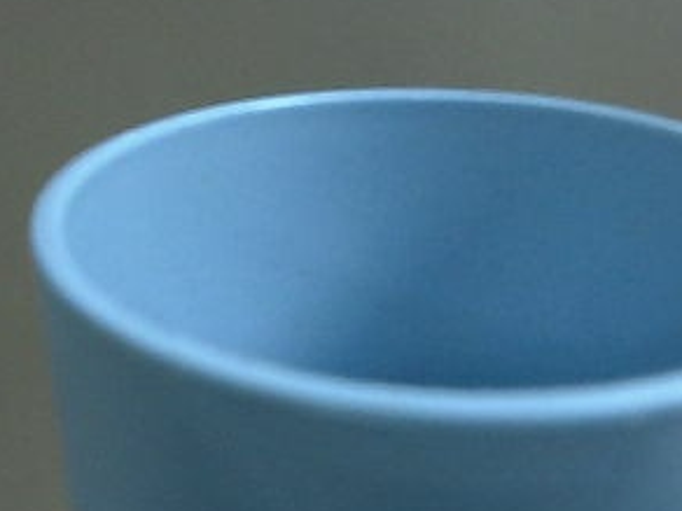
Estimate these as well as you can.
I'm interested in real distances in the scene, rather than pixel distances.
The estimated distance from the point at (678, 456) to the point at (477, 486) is 2.8 cm.
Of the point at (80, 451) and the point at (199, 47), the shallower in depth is the point at (80, 451).
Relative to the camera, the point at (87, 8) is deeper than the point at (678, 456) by 11.4 cm.
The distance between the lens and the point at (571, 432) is 8.9 cm.
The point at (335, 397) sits 8.6 cm from the camera.
